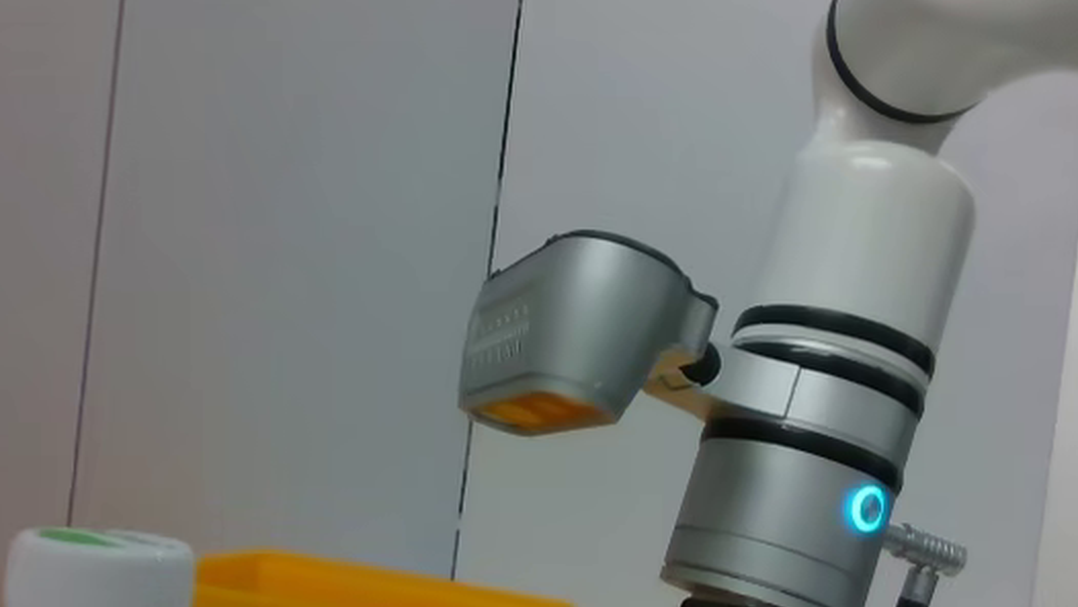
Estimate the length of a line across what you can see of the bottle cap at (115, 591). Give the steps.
Real size: about 3.2 cm
Edges: (7, 581), (191, 599)
Size in the image = sqrt((191 - 7)^2 + (599 - 581)^2) = 185 px
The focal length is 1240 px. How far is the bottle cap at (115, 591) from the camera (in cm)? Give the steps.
Distance = focal length * real size / size in the image = 1240 * 3.2 / 185 = 21.4 cm
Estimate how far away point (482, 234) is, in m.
0.950
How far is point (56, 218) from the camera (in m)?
0.583
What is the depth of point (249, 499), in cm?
73.4
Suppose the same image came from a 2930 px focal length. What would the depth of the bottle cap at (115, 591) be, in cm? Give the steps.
Distance = focal length * real size / size in the image = 2930 * 3.2 / 185 = 50.7 cm
